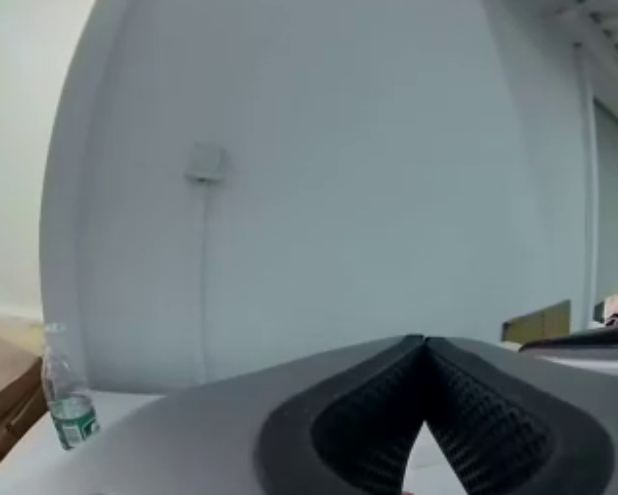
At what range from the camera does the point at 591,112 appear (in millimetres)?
1125

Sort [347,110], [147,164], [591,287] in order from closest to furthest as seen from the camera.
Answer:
[147,164] < [347,110] < [591,287]

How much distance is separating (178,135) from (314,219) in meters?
0.385

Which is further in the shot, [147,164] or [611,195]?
[611,195]

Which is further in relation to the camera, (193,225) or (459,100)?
(459,100)

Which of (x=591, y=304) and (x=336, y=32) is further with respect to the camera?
(x=591, y=304)

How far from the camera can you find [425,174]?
33.75 inches

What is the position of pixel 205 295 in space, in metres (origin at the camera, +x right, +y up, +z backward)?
(-0.245, -0.114, -0.738)

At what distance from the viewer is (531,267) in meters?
1.067

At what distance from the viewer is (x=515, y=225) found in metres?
1.007

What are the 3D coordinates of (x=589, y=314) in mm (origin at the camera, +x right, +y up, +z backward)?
(1636, -510, -1263)

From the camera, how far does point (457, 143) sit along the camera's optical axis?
87.7 cm

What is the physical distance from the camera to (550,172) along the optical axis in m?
1.057

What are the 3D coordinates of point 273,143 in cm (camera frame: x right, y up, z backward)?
(-9.6, 25.4, -73.1)

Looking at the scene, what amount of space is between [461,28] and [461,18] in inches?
1.91

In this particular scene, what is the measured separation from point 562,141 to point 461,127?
0.807 metres

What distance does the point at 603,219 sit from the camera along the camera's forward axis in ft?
5.106

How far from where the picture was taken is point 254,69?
27.13 inches

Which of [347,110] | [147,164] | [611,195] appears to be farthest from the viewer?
[611,195]

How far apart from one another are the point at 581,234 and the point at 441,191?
1.151 meters

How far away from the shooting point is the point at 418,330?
0.905 metres

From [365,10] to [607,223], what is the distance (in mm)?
2491

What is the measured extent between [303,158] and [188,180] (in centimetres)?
28.0
